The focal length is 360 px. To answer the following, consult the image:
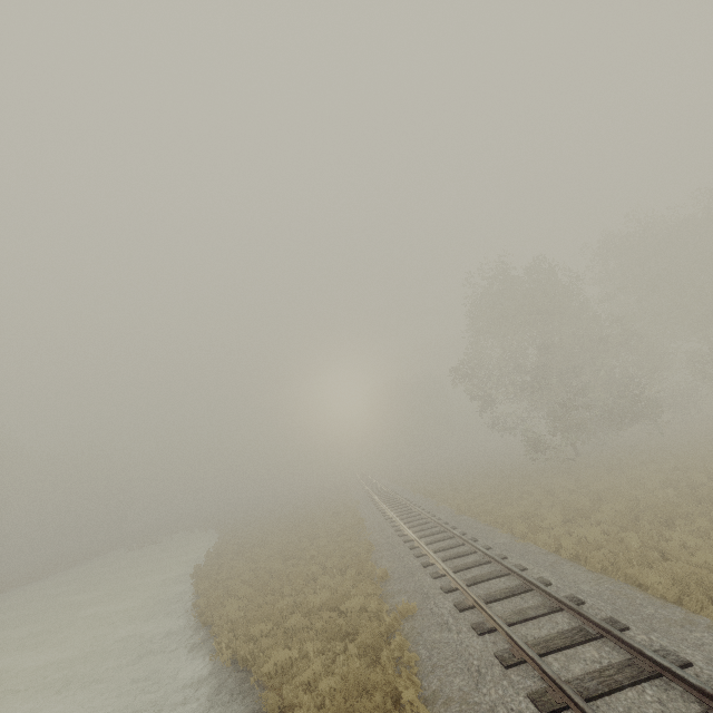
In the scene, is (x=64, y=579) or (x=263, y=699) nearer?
(x=263, y=699)

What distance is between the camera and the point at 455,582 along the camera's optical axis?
1029cm

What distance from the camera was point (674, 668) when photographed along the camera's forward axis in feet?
17.0

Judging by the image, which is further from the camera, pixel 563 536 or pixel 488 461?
pixel 488 461

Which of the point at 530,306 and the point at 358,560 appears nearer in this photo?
the point at 358,560

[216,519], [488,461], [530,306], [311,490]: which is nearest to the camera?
[530,306]

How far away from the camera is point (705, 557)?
8.85 meters

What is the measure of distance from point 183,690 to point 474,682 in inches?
327

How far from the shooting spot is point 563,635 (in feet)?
22.4

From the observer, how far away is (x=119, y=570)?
32906 mm

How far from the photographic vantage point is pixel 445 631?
8297mm

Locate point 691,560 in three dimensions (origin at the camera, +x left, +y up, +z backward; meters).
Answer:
(-8.74, -5.34, -9.30)

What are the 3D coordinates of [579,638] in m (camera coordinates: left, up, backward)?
(-4.14, -5.24, -6.61)

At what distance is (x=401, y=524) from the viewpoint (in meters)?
18.5

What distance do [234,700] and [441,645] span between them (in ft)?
17.4

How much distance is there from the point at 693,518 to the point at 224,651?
15725 millimetres

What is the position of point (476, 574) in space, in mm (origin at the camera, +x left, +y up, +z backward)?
(-3596, -6539, -10703)

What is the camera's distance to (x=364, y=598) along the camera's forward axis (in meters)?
11.8

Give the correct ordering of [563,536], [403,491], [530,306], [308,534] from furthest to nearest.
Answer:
1. [403,491]
2. [530,306]
3. [308,534]
4. [563,536]
